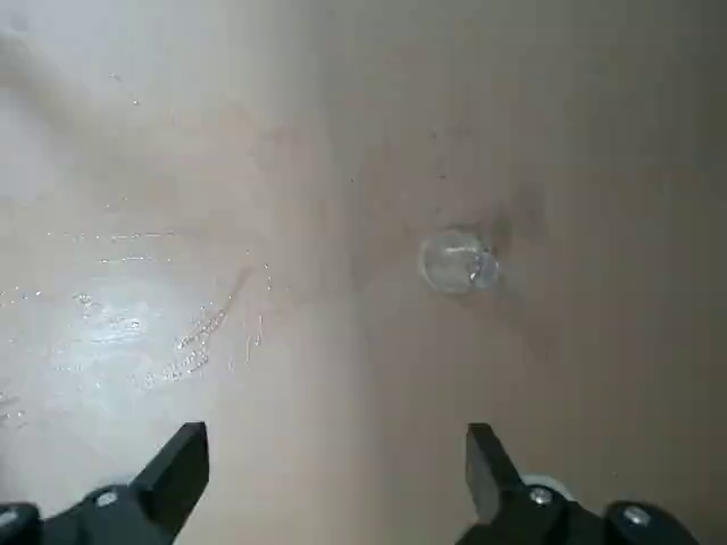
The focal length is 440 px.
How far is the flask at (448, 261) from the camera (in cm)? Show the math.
Real size ≈ 10.8 cm
Edge pixels: (419, 261), (498, 261)
Size in the image = 498 - 419 = 79 px
Distance = focal length × real size / size in the image = 440 × 10.8 / 79 = 60.2 cm
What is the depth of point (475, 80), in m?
0.582
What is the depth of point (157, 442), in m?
0.609
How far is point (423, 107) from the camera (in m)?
0.583
